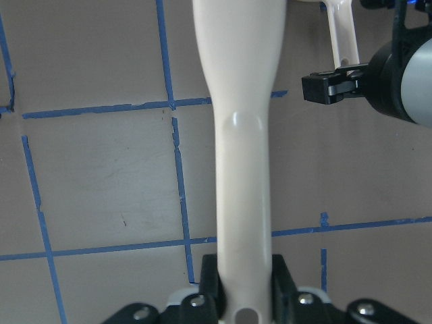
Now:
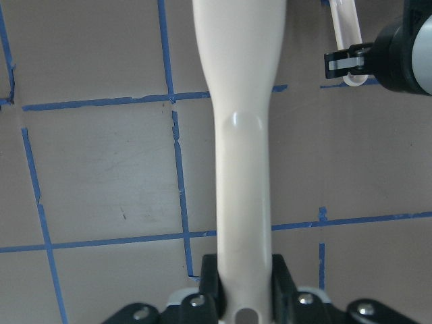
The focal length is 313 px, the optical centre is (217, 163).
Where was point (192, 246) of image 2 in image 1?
[193, 253]
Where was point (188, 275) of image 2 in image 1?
[189, 281]
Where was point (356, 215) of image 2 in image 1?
[358, 220]
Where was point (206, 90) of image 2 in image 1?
[207, 96]
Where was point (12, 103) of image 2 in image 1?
[12, 111]
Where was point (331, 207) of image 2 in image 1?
[332, 212]
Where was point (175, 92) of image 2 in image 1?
[174, 98]
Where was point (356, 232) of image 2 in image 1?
[358, 237]
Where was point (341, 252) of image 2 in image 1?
[343, 258]
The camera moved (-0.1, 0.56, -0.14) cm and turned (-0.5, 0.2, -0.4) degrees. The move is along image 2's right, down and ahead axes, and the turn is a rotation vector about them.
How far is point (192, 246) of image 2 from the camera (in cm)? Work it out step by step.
Match in image 1: (193, 253)
Lens distortion: small
With the camera's turn undone = (193, 253) rotated by (0.5, -0.2, 0.4) degrees = (191, 250)
Parallax in y = 250 − 246 = 4 px, too small to triangulate
Depth by eye ≈ 55.5 cm
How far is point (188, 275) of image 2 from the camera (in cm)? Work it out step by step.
Match in image 1: (189, 281)
Lens distortion: small
With the camera's turn undone = (189, 281) rotated by (0.5, -0.2, 0.4) degrees = (187, 278)
Parallax in y = 278 − 275 = 3 px, too small to triangulate
Depth by eye ≈ 56.8 cm
